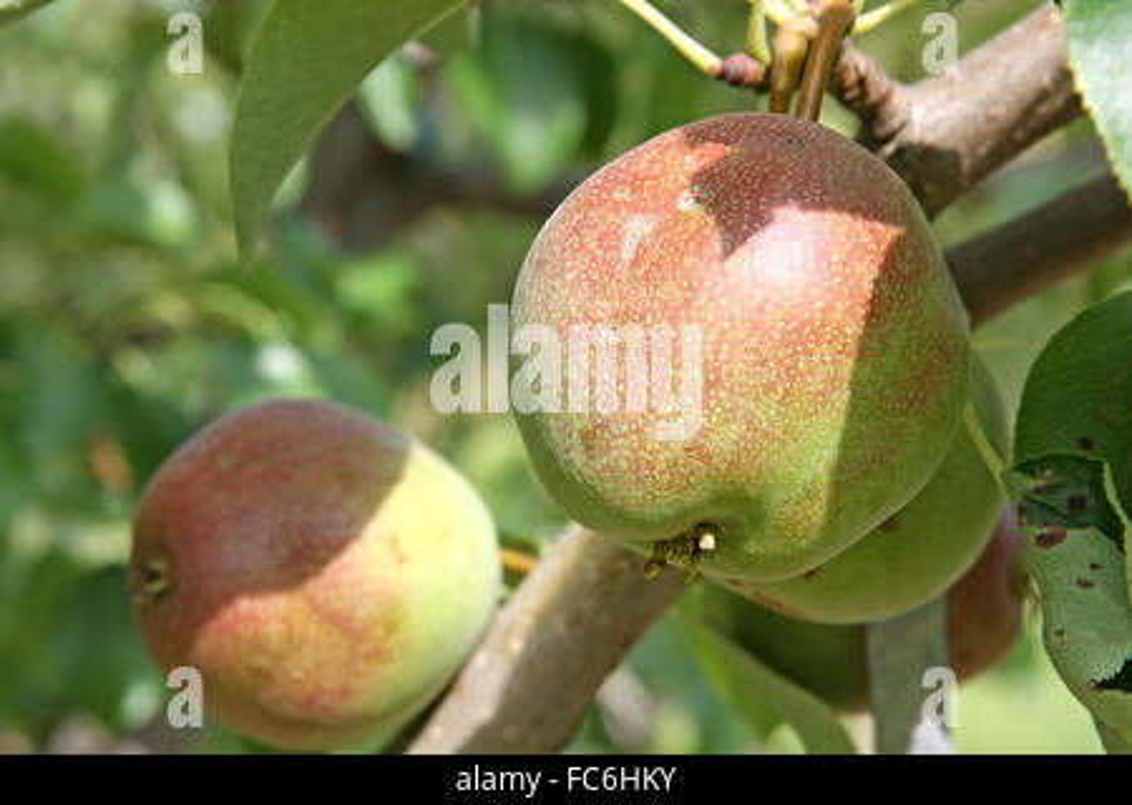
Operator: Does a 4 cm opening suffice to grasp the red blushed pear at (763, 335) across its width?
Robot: No
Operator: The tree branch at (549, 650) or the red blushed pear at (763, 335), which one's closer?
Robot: The red blushed pear
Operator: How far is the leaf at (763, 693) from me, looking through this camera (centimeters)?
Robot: 42.6 cm
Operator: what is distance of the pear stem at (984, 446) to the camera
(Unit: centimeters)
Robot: 34.0 cm
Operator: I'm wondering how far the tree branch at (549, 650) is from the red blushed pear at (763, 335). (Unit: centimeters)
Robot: 12.3 cm
